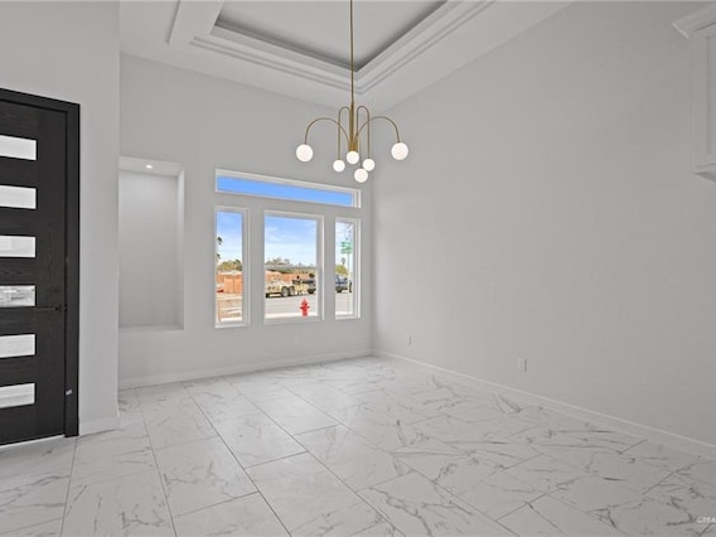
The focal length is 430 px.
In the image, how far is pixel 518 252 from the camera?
429 centimetres

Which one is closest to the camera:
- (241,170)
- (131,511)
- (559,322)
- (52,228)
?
(131,511)

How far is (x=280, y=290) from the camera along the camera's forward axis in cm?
579

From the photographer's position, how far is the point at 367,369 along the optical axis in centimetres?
545

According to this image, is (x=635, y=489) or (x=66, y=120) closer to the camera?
(x=635, y=489)

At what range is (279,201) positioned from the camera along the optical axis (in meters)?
5.67

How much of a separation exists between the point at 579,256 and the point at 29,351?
4534mm

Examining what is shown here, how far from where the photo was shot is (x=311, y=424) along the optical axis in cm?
358

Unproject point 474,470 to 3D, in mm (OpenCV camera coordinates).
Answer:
(759, 1313, 2752)

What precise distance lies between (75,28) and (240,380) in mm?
3655

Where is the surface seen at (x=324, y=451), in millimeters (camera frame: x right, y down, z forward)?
(-236, 1308, 3044)

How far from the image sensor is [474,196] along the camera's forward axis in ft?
15.7

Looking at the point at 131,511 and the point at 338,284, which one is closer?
the point at 131,511

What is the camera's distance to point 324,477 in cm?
267

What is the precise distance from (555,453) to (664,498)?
70 cm

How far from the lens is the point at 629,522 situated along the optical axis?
217 centimetres

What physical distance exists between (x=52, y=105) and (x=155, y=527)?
3101mm

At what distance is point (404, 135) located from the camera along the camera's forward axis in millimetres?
5778

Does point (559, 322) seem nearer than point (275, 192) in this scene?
Yes

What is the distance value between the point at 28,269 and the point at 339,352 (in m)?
3.81

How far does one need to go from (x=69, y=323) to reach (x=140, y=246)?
218cm

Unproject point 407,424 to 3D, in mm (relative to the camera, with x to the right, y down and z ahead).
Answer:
(423, 1312, 3585)

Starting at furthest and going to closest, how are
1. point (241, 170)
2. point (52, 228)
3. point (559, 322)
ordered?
point (241, 170), point (559, 322), point (52, 228)
